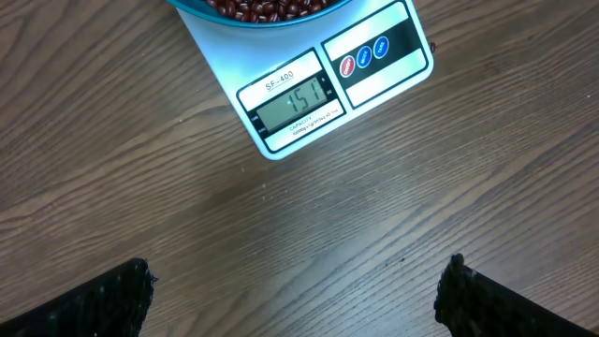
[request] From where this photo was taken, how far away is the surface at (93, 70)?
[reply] 24.3 cm
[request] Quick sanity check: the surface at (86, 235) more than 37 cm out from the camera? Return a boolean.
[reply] false
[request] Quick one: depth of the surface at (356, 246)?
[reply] 27.5 cm
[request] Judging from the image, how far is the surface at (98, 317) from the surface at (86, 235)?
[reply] 24.3 cm
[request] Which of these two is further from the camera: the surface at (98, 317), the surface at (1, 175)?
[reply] the surface at (1, 175)
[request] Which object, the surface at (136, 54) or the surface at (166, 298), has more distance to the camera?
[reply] the surface at (166, 298)
